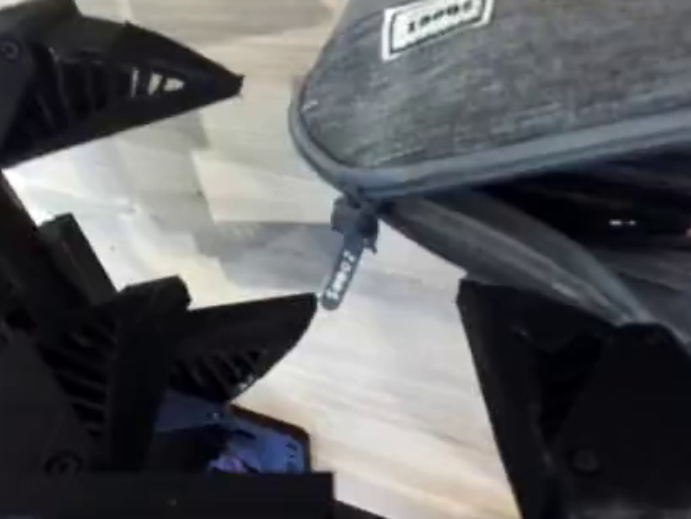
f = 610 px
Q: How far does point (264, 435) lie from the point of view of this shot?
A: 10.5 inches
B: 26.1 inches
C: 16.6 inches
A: C
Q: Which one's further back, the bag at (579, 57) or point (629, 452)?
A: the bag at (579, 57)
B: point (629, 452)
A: A
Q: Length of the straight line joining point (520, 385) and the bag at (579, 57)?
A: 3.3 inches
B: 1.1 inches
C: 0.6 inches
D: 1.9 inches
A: A
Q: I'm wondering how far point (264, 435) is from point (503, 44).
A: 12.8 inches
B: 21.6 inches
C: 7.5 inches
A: A
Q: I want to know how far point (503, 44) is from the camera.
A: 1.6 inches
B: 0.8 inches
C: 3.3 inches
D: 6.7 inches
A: D
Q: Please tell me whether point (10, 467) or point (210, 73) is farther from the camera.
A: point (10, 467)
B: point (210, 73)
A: B
